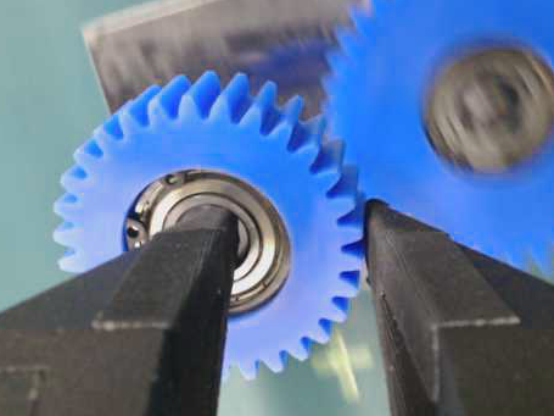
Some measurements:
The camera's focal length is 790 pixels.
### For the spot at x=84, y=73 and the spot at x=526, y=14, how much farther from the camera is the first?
7.8 centimeters

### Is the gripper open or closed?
Open

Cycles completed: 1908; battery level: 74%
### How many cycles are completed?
1908 cycles have been completed.

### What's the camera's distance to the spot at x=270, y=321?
17.4 centimeters

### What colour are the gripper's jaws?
Black or dark grey

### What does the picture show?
Two blue toothed gears with metal centres sit close together on a greenish surface, with dark gripper jaws in the foreground.

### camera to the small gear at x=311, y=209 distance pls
16.6 centimeters

